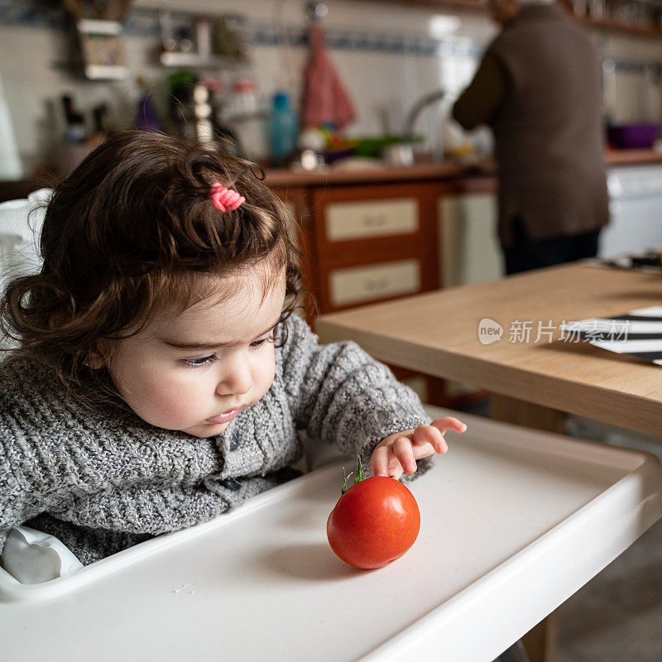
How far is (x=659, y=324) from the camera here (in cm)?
78

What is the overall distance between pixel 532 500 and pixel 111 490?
1.32ft

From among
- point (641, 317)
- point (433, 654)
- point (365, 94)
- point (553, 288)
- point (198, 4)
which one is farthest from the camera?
point (365, 94)

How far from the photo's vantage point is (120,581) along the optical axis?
538mm

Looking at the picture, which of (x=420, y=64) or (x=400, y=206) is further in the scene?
(x=420, y=64)

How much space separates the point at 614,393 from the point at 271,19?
104 inches

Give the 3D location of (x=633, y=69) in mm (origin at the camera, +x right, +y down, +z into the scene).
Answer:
(1987, -1715, 4320)

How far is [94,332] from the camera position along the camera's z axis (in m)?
0.58

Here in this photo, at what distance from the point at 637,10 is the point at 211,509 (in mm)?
4621

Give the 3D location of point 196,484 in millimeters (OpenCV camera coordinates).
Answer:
(-144, 165, 705)

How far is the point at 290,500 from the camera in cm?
65

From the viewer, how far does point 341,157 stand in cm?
266

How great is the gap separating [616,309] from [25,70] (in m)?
2.20

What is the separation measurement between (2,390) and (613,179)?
280 centimetres

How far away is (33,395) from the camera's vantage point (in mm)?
622

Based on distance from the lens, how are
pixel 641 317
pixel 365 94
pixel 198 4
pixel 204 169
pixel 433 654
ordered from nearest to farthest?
pixel 433 654 < pixel 204 169 < pixel 641 317 < pixel 198 4 < pixel 365 94

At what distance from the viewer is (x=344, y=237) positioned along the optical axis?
230 centimetres

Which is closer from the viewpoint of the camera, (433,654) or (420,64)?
(433,654)

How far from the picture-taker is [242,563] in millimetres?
553

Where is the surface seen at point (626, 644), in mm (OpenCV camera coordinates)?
(555, 588, 1234)

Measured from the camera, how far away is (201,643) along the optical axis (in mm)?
453

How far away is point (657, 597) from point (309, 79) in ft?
7.68

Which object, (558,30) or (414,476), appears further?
(558,30)
